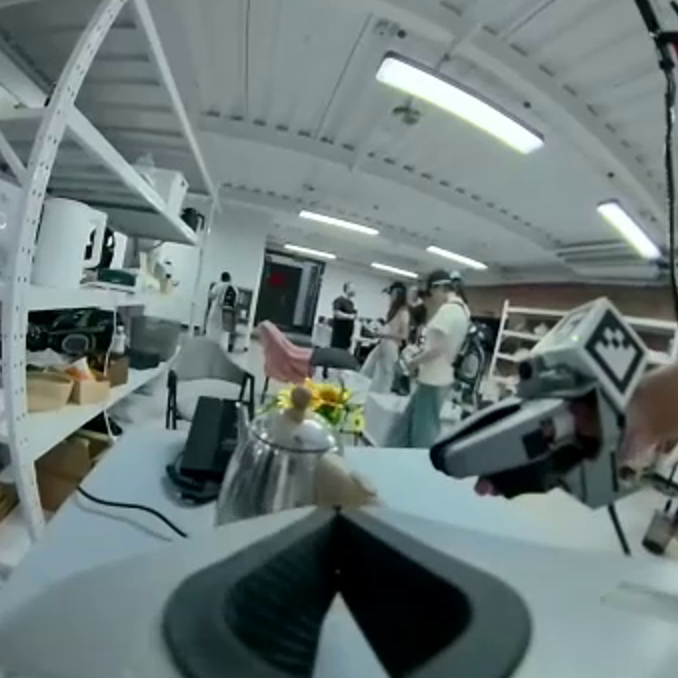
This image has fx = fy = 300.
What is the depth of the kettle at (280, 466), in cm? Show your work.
Real size ≈ 8.7 cm
Endpoints: (239, 444), (317, 486)
Size in pixels = √((317 − 239)² + (486 − 444)²) = 89 px
Distance = focal length × real size / size in pixels = 300 × 8.7 / 89 = 29.3 cm
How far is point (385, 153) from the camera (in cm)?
278.6
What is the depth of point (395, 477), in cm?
62.5
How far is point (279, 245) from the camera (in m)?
4.788
